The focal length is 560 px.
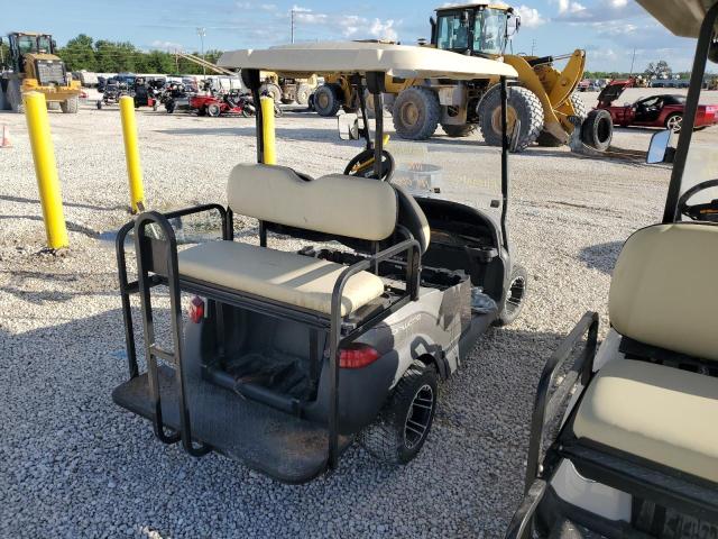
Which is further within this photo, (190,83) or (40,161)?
(190,83)

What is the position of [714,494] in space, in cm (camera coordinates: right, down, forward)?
(90, 57, 141)

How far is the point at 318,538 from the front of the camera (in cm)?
213

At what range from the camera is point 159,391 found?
2.53m

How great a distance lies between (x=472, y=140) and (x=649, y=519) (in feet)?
40.9

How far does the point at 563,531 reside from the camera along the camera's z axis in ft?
6.09

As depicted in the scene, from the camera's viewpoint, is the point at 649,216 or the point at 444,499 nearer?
the point at 444,499

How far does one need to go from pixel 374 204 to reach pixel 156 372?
1.19 metres

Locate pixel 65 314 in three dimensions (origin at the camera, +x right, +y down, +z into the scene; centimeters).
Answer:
(-209, 32, 396)

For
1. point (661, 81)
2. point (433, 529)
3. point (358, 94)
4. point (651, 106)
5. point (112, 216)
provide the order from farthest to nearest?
point (661, 81)
point (651, 106)
point (112, 216)
point (358, 94)
point (433, 529)

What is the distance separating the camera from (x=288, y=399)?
2439mm

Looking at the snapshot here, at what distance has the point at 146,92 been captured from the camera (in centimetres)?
2398

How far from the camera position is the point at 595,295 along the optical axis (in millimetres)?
4617

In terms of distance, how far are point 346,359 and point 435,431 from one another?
2.76 ft

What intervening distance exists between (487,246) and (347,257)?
0.95m

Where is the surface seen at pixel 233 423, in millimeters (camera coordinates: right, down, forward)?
(-537, 662, 2389)

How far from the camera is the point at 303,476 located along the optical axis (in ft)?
6.85

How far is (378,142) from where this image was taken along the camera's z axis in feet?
8.88

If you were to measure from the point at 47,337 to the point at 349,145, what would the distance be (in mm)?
10302

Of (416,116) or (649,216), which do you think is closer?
(649,216)

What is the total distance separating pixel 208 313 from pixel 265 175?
766mm

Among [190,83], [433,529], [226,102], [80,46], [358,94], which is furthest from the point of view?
[80,46]

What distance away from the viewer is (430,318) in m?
2.71
